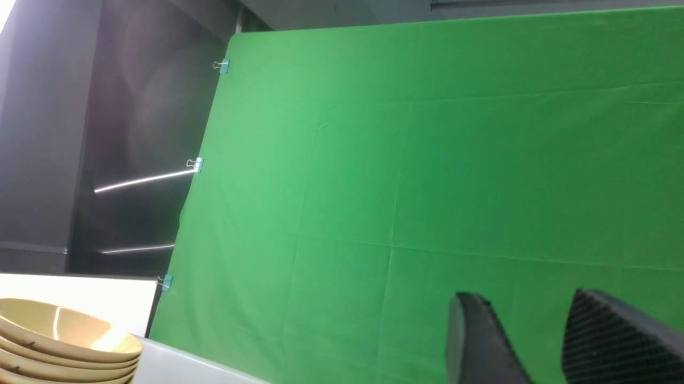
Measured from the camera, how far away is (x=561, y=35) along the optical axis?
2.320 ft

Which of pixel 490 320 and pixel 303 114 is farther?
pixel 303 114

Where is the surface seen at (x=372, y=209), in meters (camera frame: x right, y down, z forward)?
(0.050, 0.021, 0.793)

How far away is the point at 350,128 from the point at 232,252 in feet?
1.052

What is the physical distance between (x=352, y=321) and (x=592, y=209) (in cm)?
38.1

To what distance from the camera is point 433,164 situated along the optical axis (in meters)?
0.760

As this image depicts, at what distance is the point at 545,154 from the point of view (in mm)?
680

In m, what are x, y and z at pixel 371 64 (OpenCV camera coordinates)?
(0.053, -0.235, 0.862)

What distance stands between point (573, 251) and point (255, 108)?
63.5 centimetres

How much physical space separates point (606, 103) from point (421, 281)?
35.3cm

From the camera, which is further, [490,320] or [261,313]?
[261,313]

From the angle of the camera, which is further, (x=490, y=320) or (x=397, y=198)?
(x=397, y=198)

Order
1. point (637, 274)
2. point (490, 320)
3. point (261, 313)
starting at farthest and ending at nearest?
point (261, 313) → point (637, 274) → point (490, 320)

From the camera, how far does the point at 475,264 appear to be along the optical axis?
689 millimetres

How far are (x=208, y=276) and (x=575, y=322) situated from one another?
87.2 cm

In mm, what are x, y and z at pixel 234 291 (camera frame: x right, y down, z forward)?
(-195, 174, 885)

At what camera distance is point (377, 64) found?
85.6cm

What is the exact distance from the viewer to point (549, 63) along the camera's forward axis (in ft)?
2.319

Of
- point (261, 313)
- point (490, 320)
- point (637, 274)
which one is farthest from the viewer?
point (261, 313)

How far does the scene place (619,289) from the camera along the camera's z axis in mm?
597

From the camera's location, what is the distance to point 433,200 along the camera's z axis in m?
0.745

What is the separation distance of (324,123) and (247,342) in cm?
41.2

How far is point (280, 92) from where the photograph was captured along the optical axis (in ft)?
3.122
